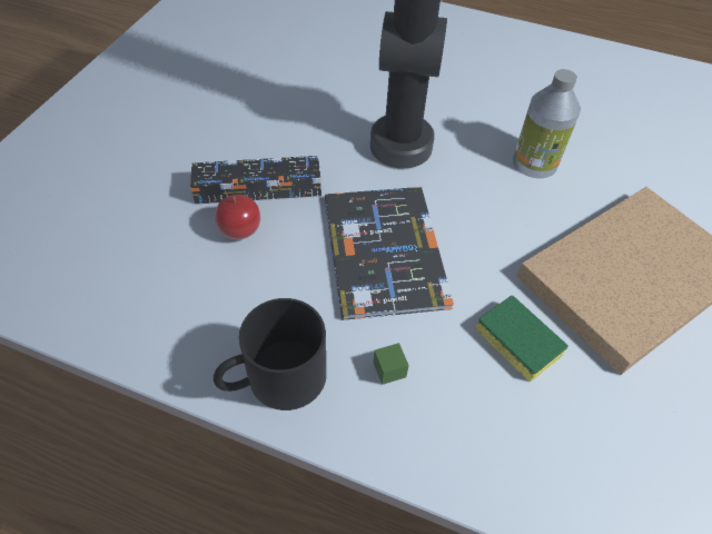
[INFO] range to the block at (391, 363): 69.2cm
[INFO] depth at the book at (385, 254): 81.2cm
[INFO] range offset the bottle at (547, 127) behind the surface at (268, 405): 16.2cm
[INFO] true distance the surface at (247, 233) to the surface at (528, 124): 42.8cm
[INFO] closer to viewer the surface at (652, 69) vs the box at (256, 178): the box at (256, 178)
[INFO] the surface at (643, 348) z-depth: 71.3cm
